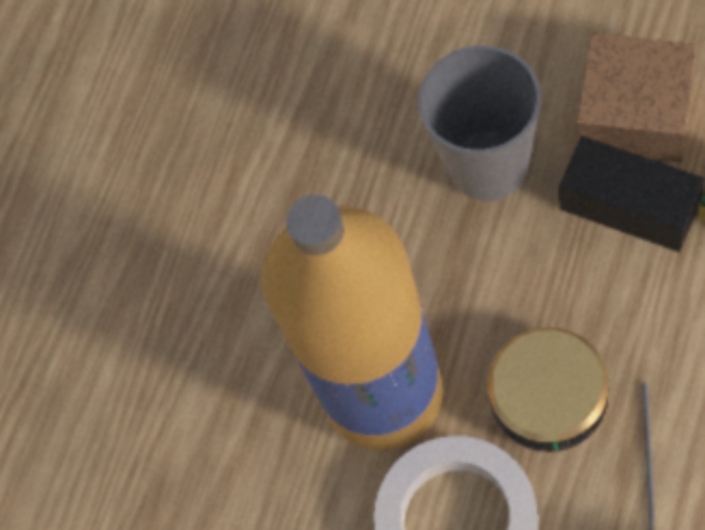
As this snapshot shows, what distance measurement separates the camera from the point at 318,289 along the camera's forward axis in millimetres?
880

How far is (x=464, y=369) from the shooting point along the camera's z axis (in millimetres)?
1132

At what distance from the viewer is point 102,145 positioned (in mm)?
1247

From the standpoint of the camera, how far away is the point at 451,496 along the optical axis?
3.600 ft

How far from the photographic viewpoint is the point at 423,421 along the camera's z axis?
1097mm

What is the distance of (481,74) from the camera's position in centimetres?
113.5

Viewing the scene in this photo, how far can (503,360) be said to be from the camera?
3.588 feet

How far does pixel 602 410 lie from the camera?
1.076m

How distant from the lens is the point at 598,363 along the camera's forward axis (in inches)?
42.64
